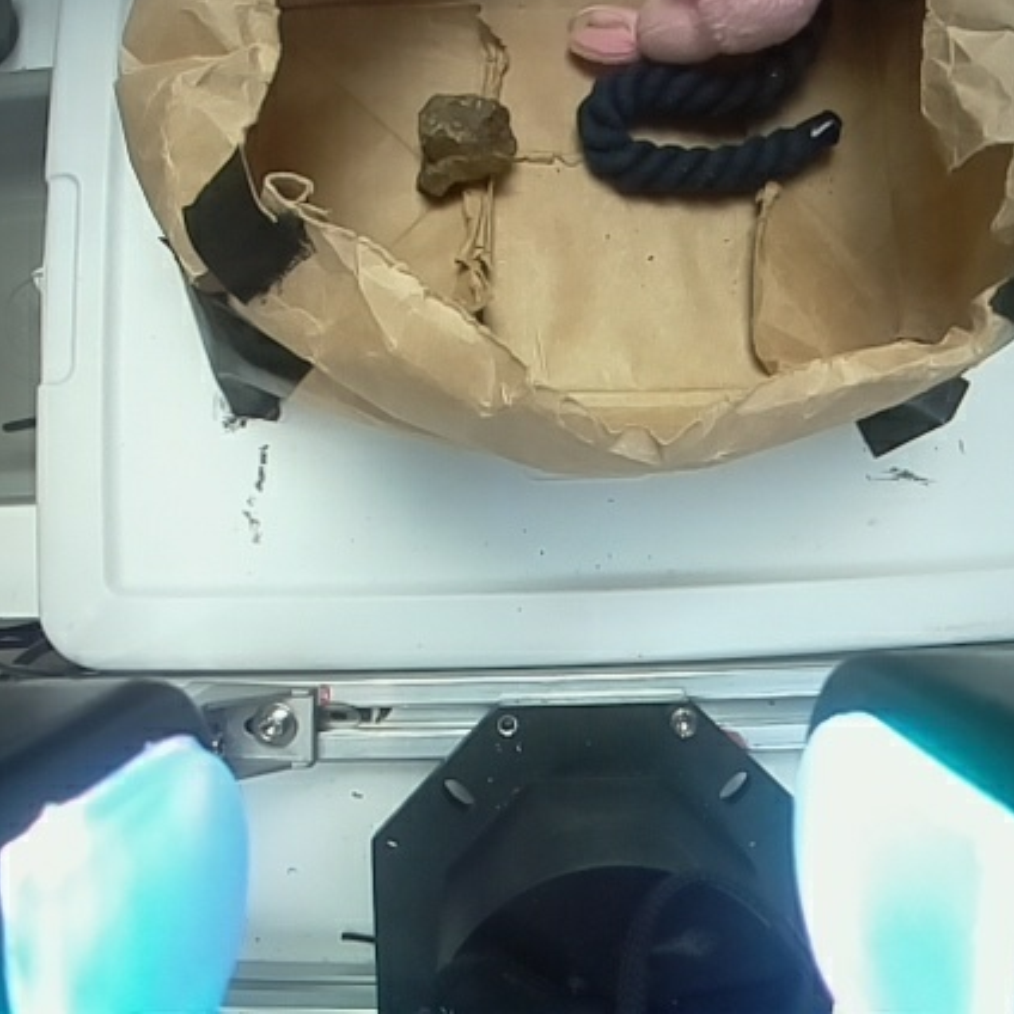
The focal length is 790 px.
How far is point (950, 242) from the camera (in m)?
0.248
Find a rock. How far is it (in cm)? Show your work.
Position in the image: (465, 127)
Edges: (465, 183), (468, 95)
Apparent span = √((468 − 465)² + (183 − 95)²) = 88 px
Actual span ≈ 3.1 cm
Distance from the camera = focal length × actual span ÷ apparent span = 790 × 3.1 ÷ 88 = 27.8 cm
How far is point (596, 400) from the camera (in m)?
0.287
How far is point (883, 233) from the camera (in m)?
0.287
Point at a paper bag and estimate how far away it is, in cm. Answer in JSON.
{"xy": [556, 321], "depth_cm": 29.1}
